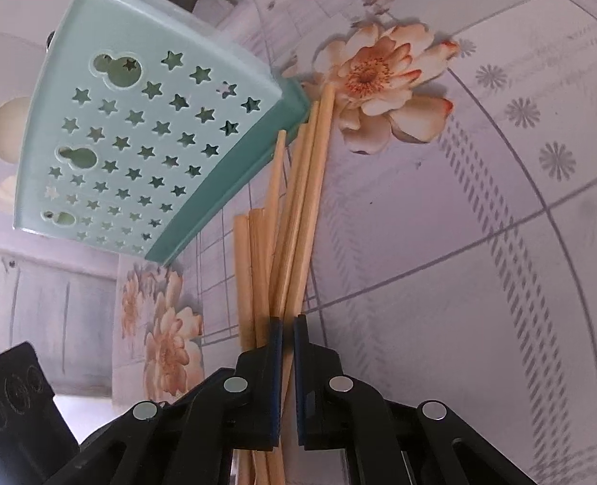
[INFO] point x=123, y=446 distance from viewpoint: 5 centimetres
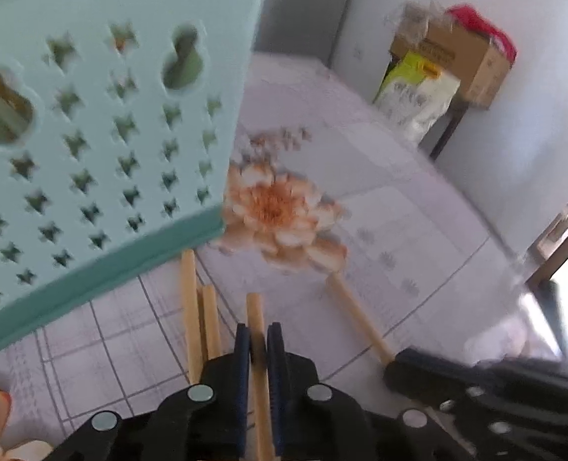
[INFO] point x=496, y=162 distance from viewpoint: 115 centimetres
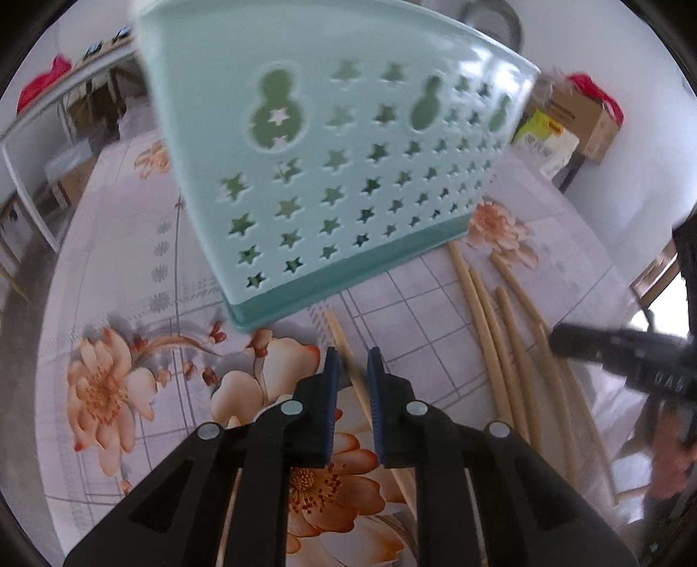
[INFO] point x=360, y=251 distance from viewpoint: 14 centimetres
